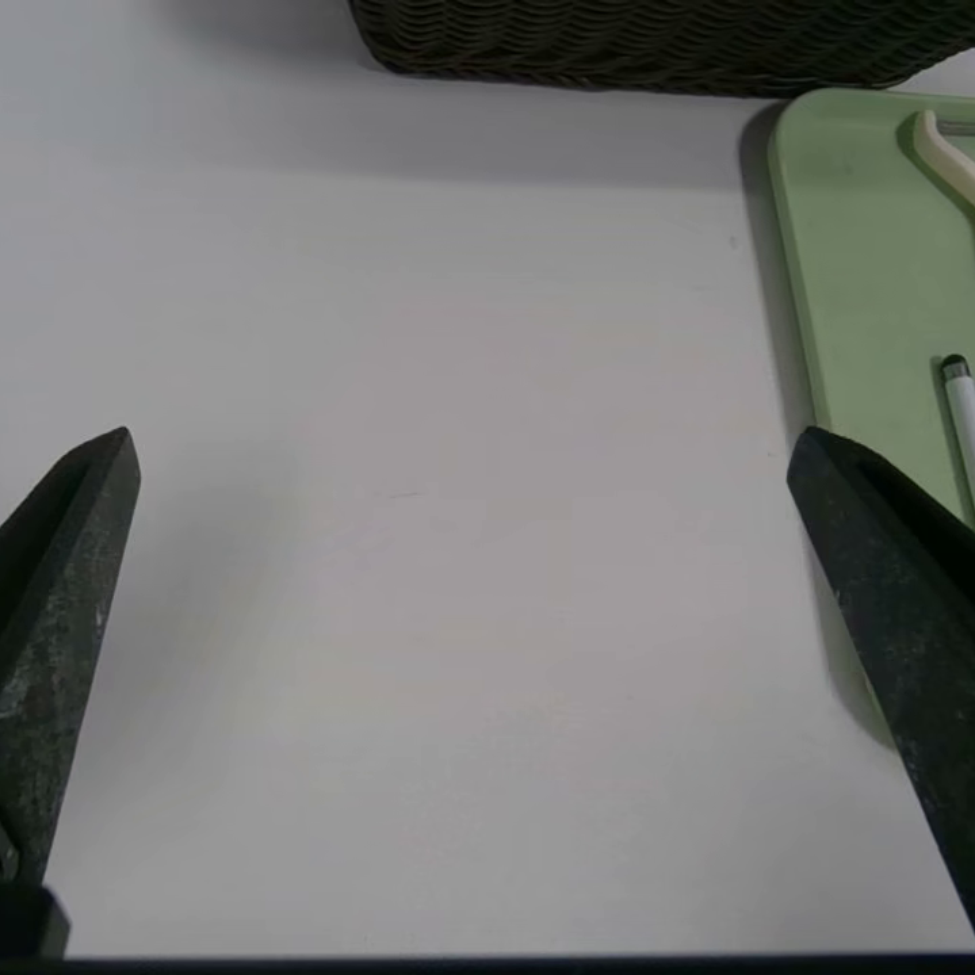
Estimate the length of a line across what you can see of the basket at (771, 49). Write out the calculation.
Real size ≈ 22.9 cm
Opposite edges: (370, 48), (964, 48)
Size in the image = 964 − 370 = 594 px
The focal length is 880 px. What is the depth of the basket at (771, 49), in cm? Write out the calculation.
Distance = focal length × real size ÷ size in the image = 880 × 22.9 ÷ 594 = 33.9 cm
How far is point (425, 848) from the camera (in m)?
0.26
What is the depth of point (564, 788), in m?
0.27
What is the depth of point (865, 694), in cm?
28.8
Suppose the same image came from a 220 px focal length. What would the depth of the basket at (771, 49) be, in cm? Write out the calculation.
Distance = focal length × real size ÷ size in the image = 220 × 22.9 ÷ 594 = 8.5 cm
